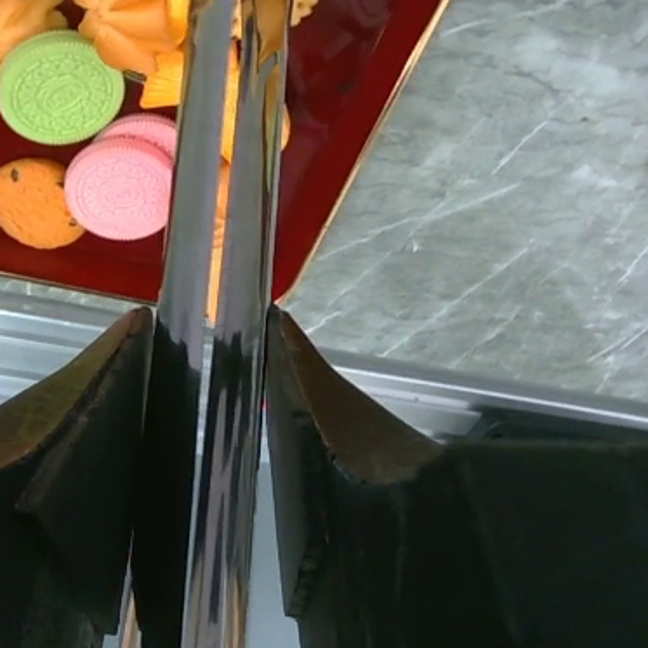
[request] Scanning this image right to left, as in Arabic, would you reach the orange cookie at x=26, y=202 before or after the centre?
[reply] after
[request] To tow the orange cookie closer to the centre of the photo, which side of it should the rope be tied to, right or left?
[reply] right
